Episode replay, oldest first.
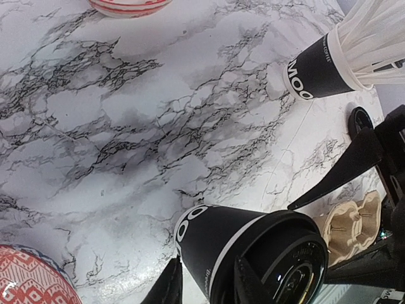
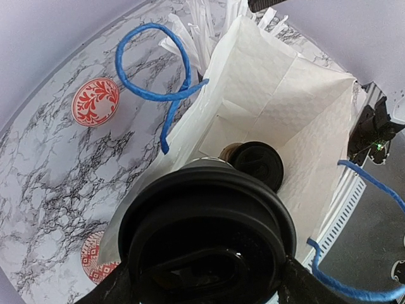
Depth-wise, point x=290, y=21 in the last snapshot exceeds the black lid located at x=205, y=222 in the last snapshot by 20.2 inches.
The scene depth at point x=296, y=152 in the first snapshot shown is 11.0 inches.
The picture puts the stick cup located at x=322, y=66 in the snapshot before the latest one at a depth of 8.3 inches.
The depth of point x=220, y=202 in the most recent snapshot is 3.0 inches.
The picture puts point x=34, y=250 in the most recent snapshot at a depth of 14.4 inches.
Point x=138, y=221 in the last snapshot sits 3.4 inches from the camera.
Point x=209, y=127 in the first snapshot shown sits 9.0 inches from the camera.
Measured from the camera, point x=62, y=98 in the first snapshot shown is 6.7 inches away.
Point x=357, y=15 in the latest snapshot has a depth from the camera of 16.1 inches.
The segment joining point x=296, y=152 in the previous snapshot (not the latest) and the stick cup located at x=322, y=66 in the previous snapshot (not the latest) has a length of 4.8 inches.
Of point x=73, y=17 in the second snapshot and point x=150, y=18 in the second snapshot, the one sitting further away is point x=150, y=18 in the second snapshot.
